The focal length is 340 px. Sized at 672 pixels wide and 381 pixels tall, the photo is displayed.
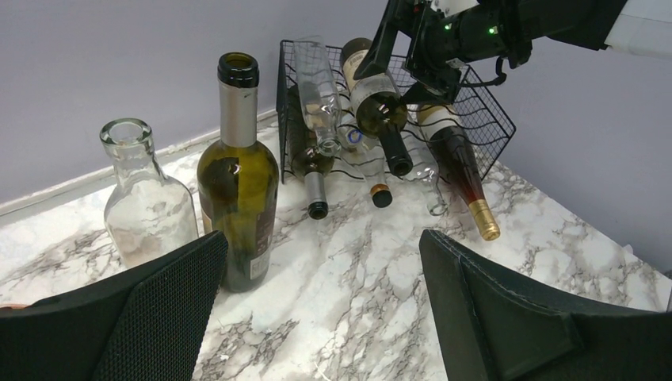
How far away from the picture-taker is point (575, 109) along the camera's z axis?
2.089 ft

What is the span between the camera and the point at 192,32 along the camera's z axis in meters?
0.47

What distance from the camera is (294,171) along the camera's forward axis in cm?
54.0

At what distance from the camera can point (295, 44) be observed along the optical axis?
1.896 ft

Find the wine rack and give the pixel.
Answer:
(488, 119)

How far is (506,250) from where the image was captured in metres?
0.57

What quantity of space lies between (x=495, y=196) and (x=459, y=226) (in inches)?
5.19

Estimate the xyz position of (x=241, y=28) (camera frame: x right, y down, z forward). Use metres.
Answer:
(-0.151, -0.255, 0.524)

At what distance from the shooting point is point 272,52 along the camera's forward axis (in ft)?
1.98

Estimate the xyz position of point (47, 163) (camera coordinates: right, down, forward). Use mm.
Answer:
(-388, -42, 451)

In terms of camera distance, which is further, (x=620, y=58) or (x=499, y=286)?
(x=620, y=58)

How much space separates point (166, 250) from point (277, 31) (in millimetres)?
441

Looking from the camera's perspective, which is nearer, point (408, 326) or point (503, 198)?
point (408, 326)

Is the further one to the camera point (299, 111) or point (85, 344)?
point (299, 111)

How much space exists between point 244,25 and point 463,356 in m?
0.56

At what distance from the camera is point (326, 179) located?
0.59 m

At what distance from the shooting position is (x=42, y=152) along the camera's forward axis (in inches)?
17.20

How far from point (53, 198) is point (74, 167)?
1.97 inches
